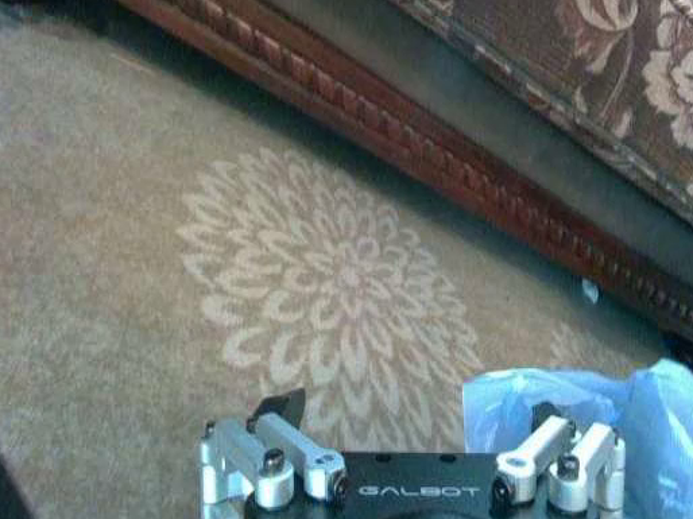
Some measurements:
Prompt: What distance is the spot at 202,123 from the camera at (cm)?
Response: 65.6 cm

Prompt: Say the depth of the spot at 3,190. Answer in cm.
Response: 43.4 cm

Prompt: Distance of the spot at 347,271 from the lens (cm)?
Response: 61.4 cm

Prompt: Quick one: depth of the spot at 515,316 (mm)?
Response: 782 mm

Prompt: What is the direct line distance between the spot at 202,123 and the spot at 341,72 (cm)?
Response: 20.9 cm

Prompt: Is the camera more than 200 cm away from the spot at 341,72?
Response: nope

